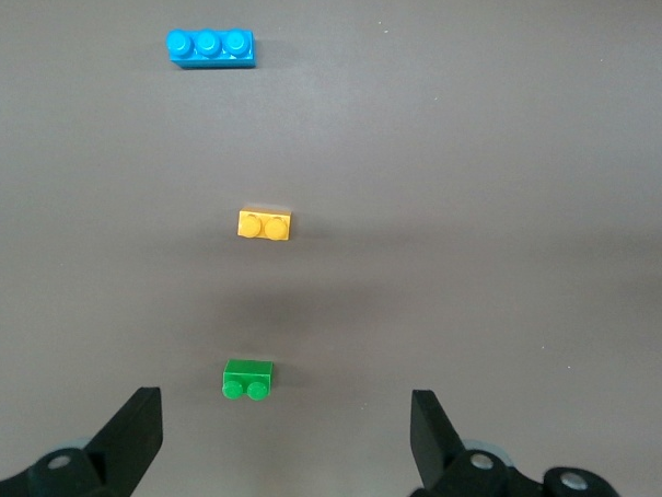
If a gradient fades the image to black at its top edge, which of the yellow block located at (266, 223) or the green two-stud brick located at (250, 377) would be dimmed more? Answer in JSON.
Answer: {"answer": "the yellow block"}
From the wrist camera's view, which side of the blue three-stud brick located at (194, 48) faces away from the gripper: right or left? Answer in JSON.
Answer: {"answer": "left"}
Calling sorted(objects, key=lambda o: o.y) on pixel coordinates with y pointing down, which is last, the green two-stud brick located at (250, 377) or the blue three-stud brick located at (194, 48)? Answer in JSON.
Answer: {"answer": "the green two-stud brick"}
